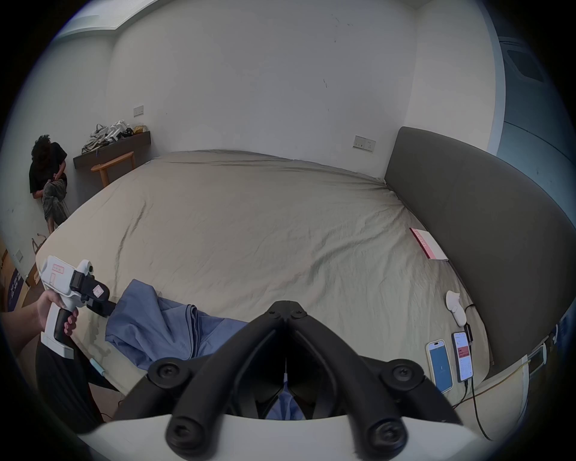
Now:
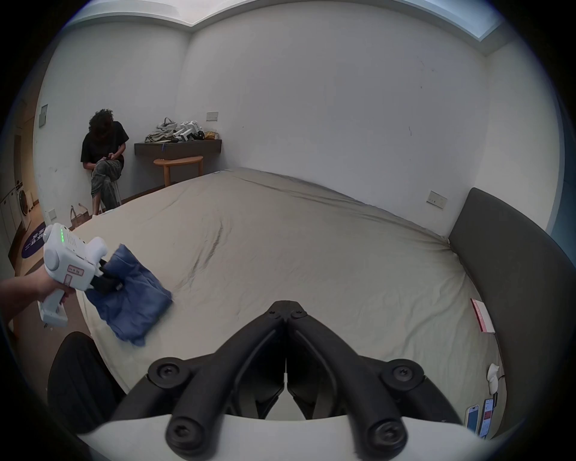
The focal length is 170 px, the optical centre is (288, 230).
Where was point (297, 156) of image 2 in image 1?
[218, 129]
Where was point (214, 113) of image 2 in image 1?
[140, 108]
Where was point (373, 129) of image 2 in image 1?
[286, 88]
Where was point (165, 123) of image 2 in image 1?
[97, 130]
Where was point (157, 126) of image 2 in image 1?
[90, 135]
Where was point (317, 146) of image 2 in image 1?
[236, 115]
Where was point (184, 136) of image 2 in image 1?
[114, 137]
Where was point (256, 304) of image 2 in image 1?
[165, 254]
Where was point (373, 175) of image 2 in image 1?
[294, 130]
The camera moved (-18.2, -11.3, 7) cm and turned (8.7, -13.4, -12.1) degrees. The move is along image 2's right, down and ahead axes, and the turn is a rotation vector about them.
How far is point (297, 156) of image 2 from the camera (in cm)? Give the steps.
Same point in image 1: (218, 129)
Lens distortion: too large to triangulate
Estimated depth ≈ 130.7 cm
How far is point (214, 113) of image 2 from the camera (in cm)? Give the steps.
Same point in image 1: (140, 108)
Lens distortion: too large to triangulate
Estimated depth ≈ 139.7 cm
